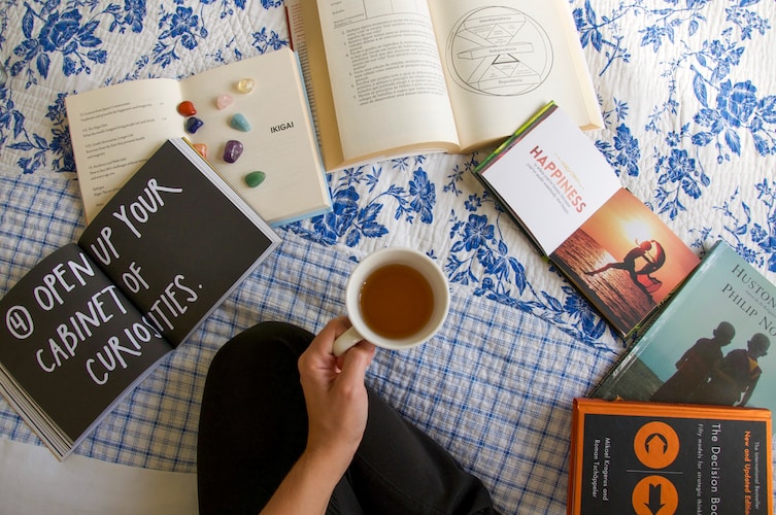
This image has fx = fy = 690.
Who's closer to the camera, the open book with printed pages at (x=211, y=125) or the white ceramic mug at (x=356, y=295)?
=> Of the open book with printed pages at (x=211, y=125) and the white ceramic mug at (x=356, y=295), the lower depth value goes to the white ceramic mug.
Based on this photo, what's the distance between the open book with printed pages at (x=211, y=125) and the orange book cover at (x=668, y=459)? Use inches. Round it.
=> distance from the open book with printed pages at (x=211, y=125) to the orange book cover at (x=668, y=459) is roughly 22 inches
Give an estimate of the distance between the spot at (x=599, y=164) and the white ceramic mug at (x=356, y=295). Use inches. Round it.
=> The real-world distance between the spot at (x=599, y=164) and the white ceramic mug at (x=356, y=295) is approximately 12 inches.
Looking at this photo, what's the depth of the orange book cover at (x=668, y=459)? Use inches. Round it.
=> Measured from the camera, the orange book cover at (x=668, y=459) is 26 inches away.
